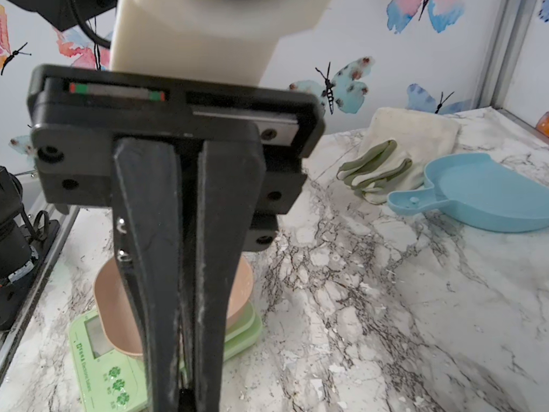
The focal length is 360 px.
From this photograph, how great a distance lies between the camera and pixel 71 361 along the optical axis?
33.4 cm

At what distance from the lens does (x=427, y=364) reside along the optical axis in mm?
337

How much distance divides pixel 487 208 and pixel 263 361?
31.3 centimetres

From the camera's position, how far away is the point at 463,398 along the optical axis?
0.31 metres

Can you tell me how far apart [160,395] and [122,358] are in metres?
0.28

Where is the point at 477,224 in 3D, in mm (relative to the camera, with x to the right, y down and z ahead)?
(218, 23, 470)

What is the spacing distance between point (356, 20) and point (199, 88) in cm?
62.0

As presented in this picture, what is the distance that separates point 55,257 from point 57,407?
0.23 metres

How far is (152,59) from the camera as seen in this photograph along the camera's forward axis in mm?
103

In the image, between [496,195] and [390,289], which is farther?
[496,195]

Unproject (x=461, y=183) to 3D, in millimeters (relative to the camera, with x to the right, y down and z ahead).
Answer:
(224, -23, 523)

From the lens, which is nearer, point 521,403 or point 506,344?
point 521,403

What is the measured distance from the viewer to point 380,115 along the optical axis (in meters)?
0.67

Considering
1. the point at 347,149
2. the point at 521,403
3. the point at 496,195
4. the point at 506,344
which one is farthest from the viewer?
the point at 347,149

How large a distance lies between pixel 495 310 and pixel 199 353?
1.219 ft

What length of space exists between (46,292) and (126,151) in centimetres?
43.0

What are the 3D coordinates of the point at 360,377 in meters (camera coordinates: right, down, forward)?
(0.070, 0.139, 0.325)

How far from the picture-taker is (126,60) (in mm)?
102

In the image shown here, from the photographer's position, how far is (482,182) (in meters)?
0.53

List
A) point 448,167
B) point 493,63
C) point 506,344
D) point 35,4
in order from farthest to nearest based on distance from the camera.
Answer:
point 493,63
point 448,167
point 506,344
point 35,4

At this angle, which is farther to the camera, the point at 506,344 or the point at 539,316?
the point at 539,316

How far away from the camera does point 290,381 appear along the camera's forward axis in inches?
12.65

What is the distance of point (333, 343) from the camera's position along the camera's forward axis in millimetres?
352
